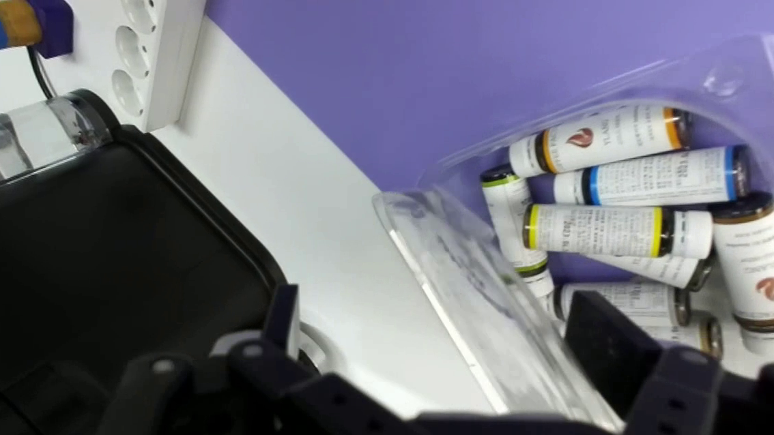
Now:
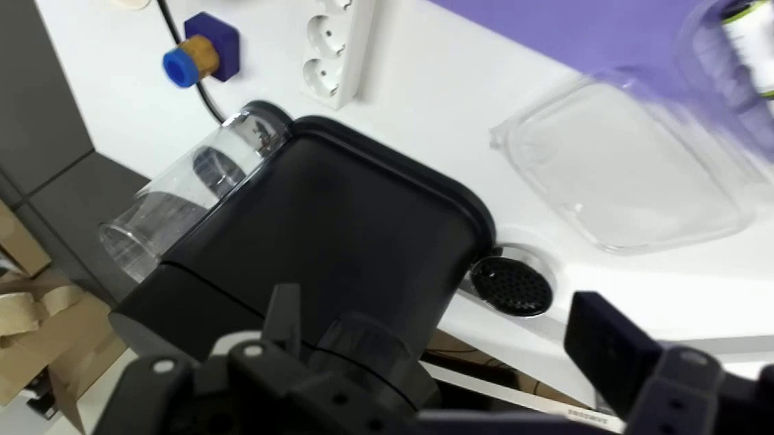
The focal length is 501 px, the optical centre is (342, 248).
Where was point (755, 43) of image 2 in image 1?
[500, 214]
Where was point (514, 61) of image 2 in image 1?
[318, 146]
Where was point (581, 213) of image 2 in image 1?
[365, 317]
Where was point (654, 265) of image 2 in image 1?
[421, 389]
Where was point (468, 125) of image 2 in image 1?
[275, 194]
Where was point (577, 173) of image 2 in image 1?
[364, 278]
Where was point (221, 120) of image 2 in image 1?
[49, 96]
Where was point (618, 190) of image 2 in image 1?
[396, 307]
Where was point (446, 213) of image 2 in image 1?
[242, 275]
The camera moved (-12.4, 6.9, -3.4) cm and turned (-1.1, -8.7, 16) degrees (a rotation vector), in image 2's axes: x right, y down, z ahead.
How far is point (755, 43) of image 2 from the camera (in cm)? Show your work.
Same point in image 1: (500, 214)
Lens distortion: small
With the camera's turn undone = (500, 214) rotated by (1.1, 8.7, -16) degrees = (570, 146)
Shift in x = 570 - 755 = -185 px
Pixels from centre = 570 - 342 = 228 px
Depth = (focal length * move right - pixels from centre * move ahead) / shift = (501 * (-12.4) - 228 * (-3.4)) / (-185) = (-6212.4 - (-775.2)) / (-185) = -5437.2 / (-185) = 29.4 cm
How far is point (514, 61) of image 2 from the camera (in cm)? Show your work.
Same point in image 1: (318, 146)
Lens distortion: small
With the camera's turn undone = (318, 146) rotated by (1.1, 8.7, -16) degrees = (365, 136)
Shift in x = 365 - 514 = -149 px
Pixels from centre = 365 - 342 = 23 px
Depth = (focal length * move right - pixels from centre * move ahead) / shift = (501 * (-12.4) - 23 * (-3.4)) / (-149) = (-6212.4 - (-78.2)) / (-149) = -6134.2 / (-149) = 41.2 cm
